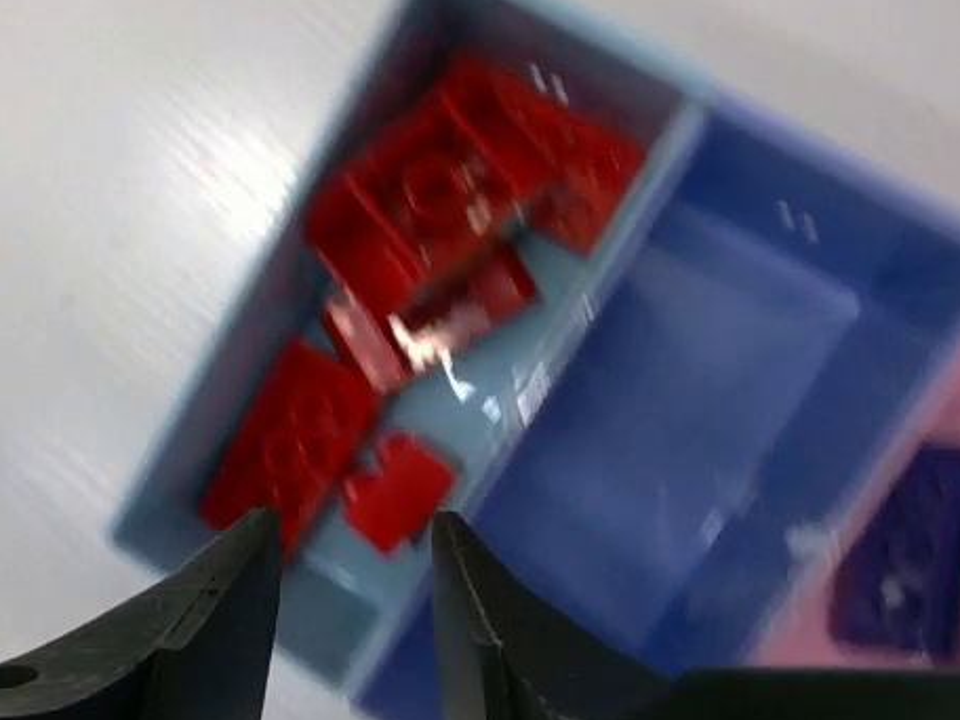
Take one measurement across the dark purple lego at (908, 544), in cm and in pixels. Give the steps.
True size ≈ 5.8 cm
Opposite edges: (892, 646), (925, 447)
Size in pixels = √((925 - 892)² + (646 - 447)²) = 202 px
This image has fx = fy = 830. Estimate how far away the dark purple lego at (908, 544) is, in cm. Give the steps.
Distance from the camera = focal length × true size / size in pixels = 830 × 5.8 / 202 = 23.8 cm
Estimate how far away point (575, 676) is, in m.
0.076
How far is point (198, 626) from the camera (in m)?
0.091
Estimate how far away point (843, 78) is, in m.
0.240
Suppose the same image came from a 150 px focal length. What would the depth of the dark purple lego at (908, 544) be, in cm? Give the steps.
Distance from the camera = focal length × true size / size in pixels = 150 × 5.8 / 202 = 4.3 cm
